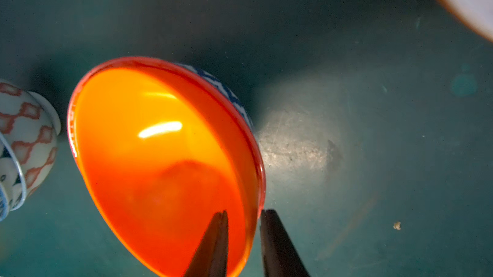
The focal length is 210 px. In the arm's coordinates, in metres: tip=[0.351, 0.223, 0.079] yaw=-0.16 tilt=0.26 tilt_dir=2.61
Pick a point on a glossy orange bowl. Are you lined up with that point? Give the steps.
Glossy orange bowl: pixel (165, 150)
Spot straight below the gripper: (249, 230)
Error right in the image ≈ -0.067 m
Error up in the image ≈ 0.007 m
Image right, in the arm's axes = (cos(yaw), sin(yaw)) = (cos(-0.16), sin(-0.16)) = (0.987, -0.159)
Image up, in the arm's axes = (-sin(yaw), cos(yaw)) = (0.159, 0.987)
Move = error right * image right + error up * image up = -0.067 * (0.987, -0.159) + 0.007 * (0.159, 0.987) = (-0.065, 0.018) m
New position = tip + move = (0.351, 0.223) + (-0.065, 0.018) = (0.286, 0.241) m
Length of the move = sqrt((-0.065)^2 + 0.018^2) = 0.067 m
Lined up (within 0.02 m)? 0.067 >= 0.02, so no
